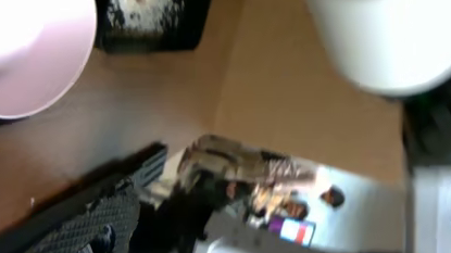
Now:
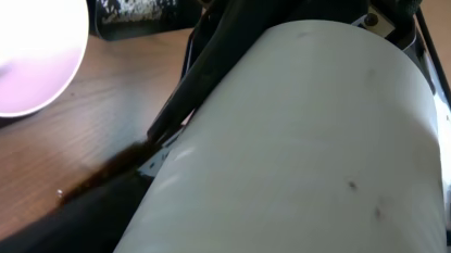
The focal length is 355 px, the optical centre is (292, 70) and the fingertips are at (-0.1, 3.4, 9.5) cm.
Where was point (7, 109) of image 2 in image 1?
[0, 110]
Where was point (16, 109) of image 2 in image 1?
[9, 111]
